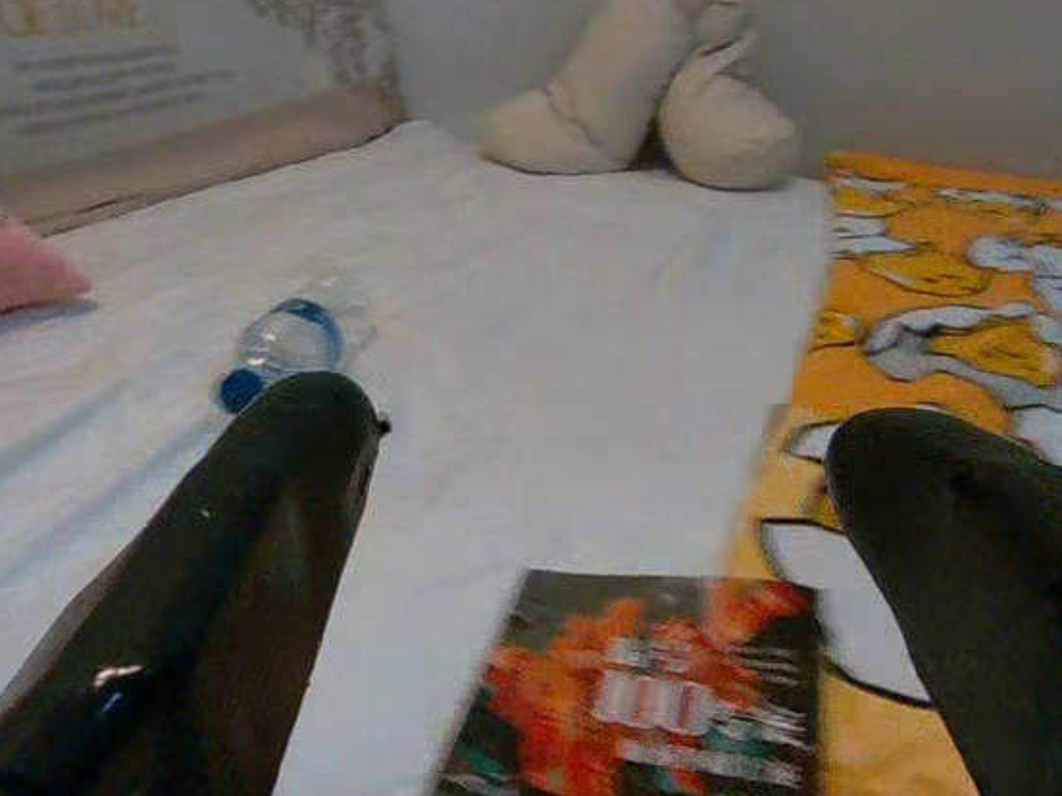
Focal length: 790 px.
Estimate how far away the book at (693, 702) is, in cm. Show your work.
Actual span ≈ 13.7 cm
Edges: (470, 702), (816, 702)
Span in pixels = 816 - 470 = 346 px
Distance from the camera = focal length · actual span / span in pixels = 790 · 13.7 / 346 = 31.3 cm
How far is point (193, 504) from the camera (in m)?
0.069
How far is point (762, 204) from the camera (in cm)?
102.2
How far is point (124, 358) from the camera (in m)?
0.585
